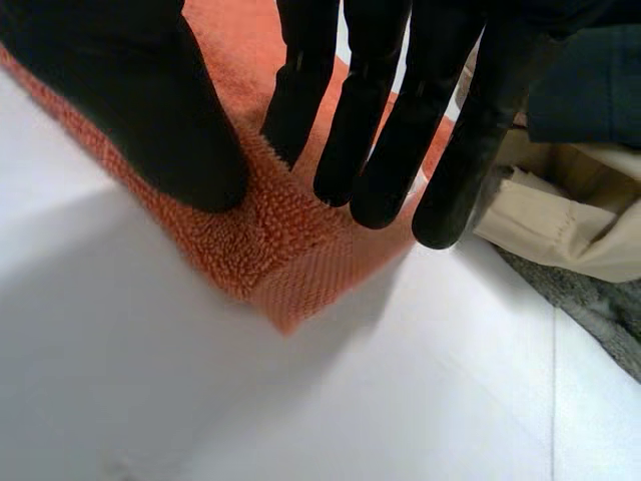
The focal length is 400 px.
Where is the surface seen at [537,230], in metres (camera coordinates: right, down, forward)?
(0.101, -0.003, 0.179)

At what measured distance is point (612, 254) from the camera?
0.173 m

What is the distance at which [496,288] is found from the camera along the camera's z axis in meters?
0.213

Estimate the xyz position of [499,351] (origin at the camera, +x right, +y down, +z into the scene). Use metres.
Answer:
(0.086, 0.054, 0.185)

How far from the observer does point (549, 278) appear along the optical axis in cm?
22.8

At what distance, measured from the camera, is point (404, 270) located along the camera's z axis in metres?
0.181

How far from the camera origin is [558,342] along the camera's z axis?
214 mm

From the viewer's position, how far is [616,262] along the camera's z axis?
0.175 metres

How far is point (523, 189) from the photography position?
180 millimetres

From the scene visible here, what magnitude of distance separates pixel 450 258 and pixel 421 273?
0.027 meters

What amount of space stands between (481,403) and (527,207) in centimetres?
8.9

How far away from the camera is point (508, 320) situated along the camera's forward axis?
0.666 ft

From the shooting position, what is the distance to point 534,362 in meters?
0.195

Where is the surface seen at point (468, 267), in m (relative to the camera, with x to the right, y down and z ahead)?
(0.080, 0.016, 0.208)
